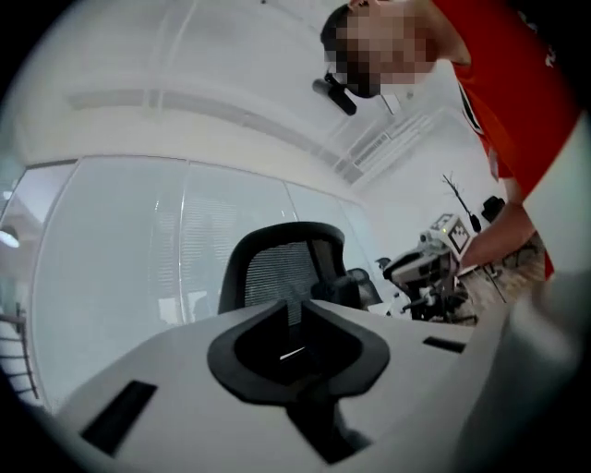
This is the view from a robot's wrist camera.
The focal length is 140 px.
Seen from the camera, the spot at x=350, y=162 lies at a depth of 2924 millimeters.
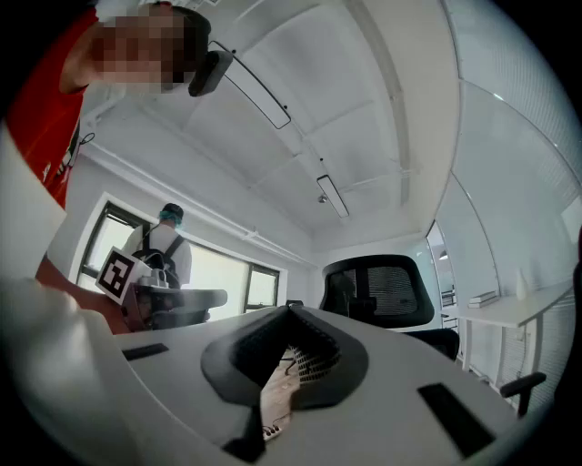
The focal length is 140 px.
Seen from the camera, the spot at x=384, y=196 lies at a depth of 3002 millimeters.
